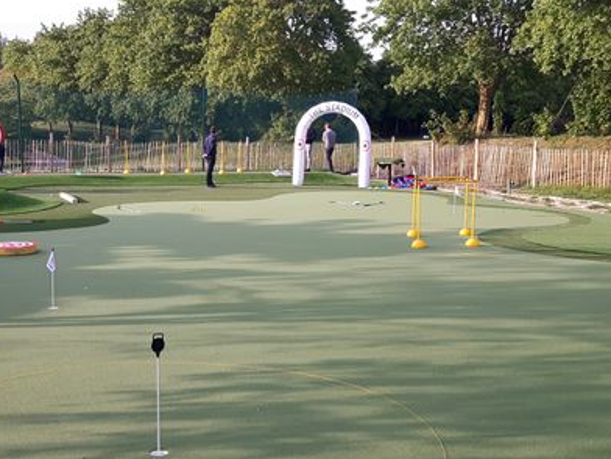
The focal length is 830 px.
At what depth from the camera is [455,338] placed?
26.5ft

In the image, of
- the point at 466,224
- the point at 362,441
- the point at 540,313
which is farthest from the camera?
the point at 466,224

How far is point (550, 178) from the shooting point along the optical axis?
2875cm

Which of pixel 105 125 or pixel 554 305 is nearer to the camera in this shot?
pixel 554 305

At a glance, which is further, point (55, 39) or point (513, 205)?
point (55, 39)

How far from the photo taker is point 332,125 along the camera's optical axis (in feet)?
126

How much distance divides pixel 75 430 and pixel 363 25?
36153 mm

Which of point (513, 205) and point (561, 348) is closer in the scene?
point (561, 348)

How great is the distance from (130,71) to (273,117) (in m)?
12.7

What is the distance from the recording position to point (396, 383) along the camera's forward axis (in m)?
6.56

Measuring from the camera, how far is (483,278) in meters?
11.4

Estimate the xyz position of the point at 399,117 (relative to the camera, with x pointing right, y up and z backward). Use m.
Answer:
(5.59, 6.68, -50.53)

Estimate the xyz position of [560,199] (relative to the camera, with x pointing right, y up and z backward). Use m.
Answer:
(7.40, 0.88, -25.11)

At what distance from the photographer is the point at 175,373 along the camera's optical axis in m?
6.65

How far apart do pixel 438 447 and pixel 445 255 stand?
331 inches

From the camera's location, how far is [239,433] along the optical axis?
17.6 ft

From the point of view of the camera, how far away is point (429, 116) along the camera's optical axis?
166 ft

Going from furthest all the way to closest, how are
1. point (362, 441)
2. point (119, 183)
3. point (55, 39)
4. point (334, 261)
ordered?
1. point (55, 39)
2. point (119, 183)
3. point (334, 261)
4. point (362, 441)

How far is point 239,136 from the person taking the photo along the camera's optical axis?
123 feet

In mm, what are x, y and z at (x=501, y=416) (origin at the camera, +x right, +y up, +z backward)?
(1347, -1293, -5886)

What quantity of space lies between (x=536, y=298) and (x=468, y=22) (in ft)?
94.4

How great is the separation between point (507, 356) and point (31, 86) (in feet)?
130

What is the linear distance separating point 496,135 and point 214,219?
23.5 m
